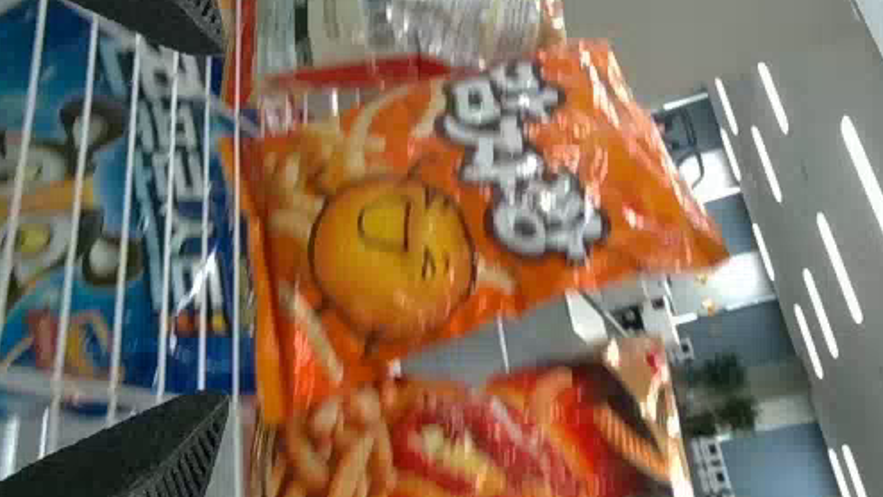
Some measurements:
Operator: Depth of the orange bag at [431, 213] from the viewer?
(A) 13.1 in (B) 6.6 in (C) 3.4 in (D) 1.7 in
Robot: (A) 13.1 in
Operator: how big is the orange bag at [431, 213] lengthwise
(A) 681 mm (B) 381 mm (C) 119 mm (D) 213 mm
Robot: (D) 213 mm
